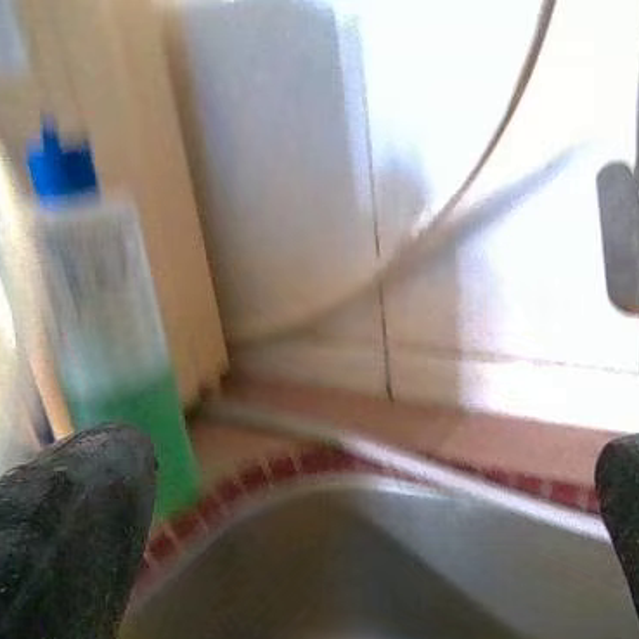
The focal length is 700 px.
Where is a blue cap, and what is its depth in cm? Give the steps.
Location: (61, 172)
Edges: (27, 161), (91, 153)
Apparent span = sqrt((91 - 27)^2 + (161 - 153)^2) = 64 px
True span: about 3.0 cm
Distance from the camera = focal length * true span / apparent span = 700 * 3.0 / 64 = 32.8 cm
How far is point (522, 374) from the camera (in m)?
0.424
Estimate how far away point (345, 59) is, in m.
0.406
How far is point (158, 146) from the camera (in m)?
0.424
